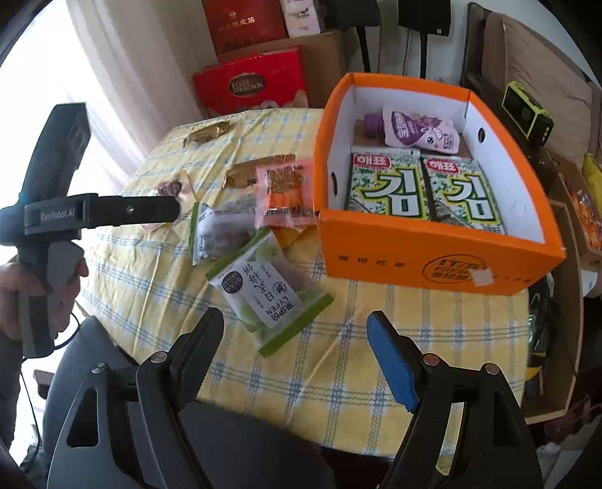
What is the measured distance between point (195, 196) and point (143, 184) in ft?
0.505

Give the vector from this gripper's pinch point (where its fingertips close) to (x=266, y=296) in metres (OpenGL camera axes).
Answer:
(-0.021, 0.004, -0.031)

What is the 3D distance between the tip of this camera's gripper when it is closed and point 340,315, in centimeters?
4.6

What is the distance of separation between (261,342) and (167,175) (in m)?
0.297

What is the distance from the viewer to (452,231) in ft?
0.318

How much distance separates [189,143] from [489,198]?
0.441 meters

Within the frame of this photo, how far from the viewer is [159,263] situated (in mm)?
216

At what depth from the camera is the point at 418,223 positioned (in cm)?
10.3

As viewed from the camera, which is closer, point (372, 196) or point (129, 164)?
point (372, 196)

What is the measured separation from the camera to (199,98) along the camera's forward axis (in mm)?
564

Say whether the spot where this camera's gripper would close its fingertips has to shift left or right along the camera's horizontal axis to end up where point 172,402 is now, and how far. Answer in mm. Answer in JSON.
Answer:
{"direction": "left", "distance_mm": 38}

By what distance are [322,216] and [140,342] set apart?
0.201 metres

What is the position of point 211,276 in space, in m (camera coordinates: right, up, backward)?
(-0.067, -0.021, -0.178)

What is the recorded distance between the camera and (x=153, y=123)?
1.287ft

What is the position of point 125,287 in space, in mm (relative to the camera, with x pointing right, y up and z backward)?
(-193, -42, -212)

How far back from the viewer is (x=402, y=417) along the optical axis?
0.373ft

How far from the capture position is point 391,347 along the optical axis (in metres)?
0.079

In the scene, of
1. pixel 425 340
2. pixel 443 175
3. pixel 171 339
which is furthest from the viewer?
pixel 443 175

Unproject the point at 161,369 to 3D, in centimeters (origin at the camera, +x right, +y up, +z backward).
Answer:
(-4.5, -4.0, -6.2)

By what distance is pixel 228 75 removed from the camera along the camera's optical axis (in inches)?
19.28

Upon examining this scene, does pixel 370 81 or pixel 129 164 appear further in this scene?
pixel 129 164

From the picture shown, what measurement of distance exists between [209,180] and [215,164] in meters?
0.032

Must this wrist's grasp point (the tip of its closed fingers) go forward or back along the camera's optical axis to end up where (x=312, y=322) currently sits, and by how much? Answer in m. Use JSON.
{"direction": "forward", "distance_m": 0.033}

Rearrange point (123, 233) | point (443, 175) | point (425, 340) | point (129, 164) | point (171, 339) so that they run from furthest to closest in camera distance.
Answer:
point (129, 164) → point (123, 233) → point (443, 175) → point (171, 339) → point (425, 340)

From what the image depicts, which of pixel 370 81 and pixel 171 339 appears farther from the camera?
pixel 370 81

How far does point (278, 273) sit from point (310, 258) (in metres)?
0.037

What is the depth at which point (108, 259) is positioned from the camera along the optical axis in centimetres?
24.7
